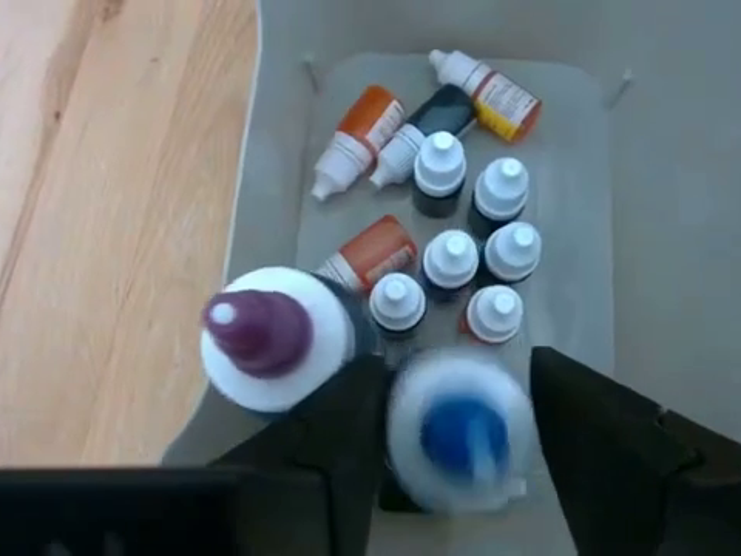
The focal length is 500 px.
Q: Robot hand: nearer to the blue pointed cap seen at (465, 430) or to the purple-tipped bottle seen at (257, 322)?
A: The blue pointed cap
